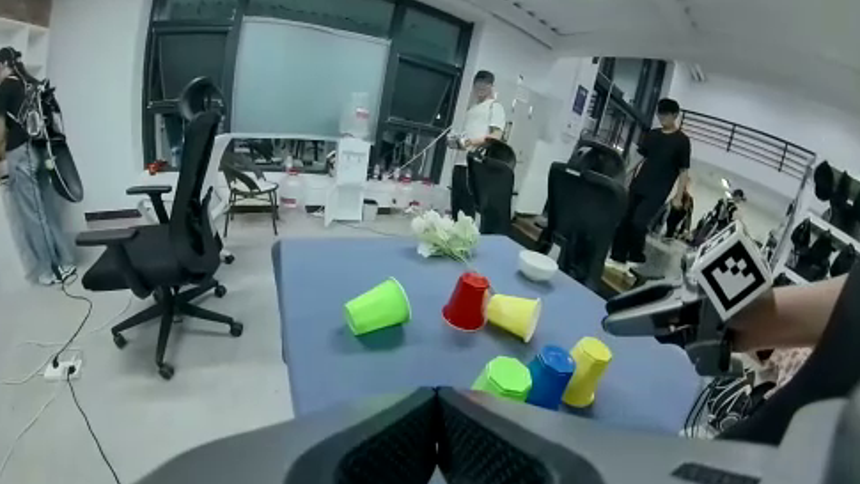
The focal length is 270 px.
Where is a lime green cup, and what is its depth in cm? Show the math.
Position in the image: (382, 307)
Edges: (347, 317), (407, 297)
Span in pixels = √((407 - 347)² + (317 - 297)²) = 63 px
Physical span ≈ 8.7 cm
Distance = focal length × physical span / span in pixels = 270 × 8.7 / 63 = 37.3 cm
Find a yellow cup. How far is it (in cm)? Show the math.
Position in the image: (516, 314)
Edges: (485, 315), (537, 320)
Span in pixels = √((537 - 485)² + (320 - 315)²) = 52 px
Physical span ≈ 8.4 cm
Distance = focal length × physical span / span in pixels = 270 × 8.4 / 52 = 43.6 cm
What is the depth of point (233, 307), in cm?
129.0
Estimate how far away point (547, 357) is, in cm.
28.6
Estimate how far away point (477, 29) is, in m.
2.711
